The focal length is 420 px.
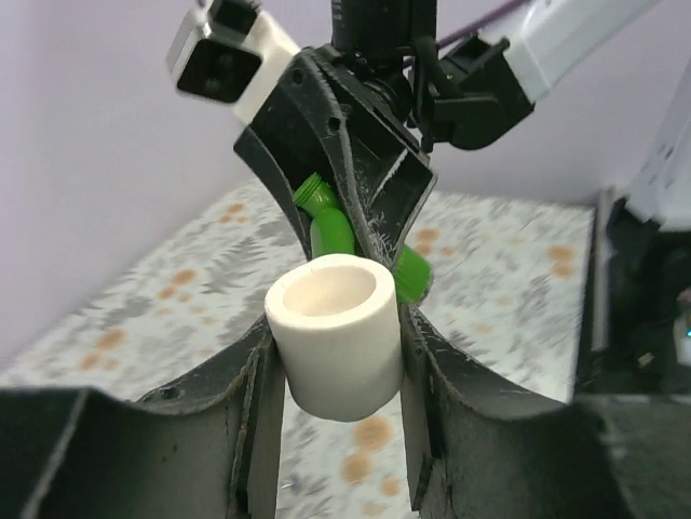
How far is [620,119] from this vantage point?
669 millimetres

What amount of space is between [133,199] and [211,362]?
75.0 cm

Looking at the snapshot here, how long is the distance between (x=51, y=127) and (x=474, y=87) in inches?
24.11

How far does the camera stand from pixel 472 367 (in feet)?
0.302

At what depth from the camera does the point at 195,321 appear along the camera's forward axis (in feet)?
2.013

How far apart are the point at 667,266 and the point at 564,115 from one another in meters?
0.374

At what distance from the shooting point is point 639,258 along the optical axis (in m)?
0.429

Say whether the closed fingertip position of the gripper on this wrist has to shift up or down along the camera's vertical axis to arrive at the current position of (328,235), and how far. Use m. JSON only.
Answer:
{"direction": "up", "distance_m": 0.032}

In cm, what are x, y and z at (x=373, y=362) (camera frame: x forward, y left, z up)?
(10.5, -0.5, -2.5)

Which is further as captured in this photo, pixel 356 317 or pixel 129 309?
pixel 129 309

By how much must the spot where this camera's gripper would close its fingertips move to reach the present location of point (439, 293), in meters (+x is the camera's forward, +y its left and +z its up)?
(0.442, -0.125, -0.026)

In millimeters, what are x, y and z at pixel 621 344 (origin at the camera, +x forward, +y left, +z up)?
(469, -301, -93)

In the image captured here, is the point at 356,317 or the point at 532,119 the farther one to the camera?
the point at 532,119

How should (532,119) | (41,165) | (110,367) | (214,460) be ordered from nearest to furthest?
(214,460) < (110,367) < (41,165) < (532,119)

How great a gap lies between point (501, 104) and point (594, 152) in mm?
518

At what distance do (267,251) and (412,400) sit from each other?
0.646 metres

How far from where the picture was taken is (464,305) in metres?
0.566

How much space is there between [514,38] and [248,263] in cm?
53.2

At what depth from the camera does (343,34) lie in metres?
0.274

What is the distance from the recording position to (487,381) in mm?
83

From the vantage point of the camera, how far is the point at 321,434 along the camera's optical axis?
44.8 cm

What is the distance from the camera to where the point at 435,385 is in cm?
8.4

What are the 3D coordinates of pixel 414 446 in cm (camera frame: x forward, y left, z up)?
(10.7, -1.6, -4.7)

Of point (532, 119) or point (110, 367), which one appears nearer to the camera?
point (110, 367)

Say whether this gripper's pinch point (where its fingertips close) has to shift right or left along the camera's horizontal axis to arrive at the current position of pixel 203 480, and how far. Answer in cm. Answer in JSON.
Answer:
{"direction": "left", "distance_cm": 1.9}

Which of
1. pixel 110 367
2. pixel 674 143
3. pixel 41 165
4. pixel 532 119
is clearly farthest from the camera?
pixel 532 119

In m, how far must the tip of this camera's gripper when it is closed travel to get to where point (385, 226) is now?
0.078
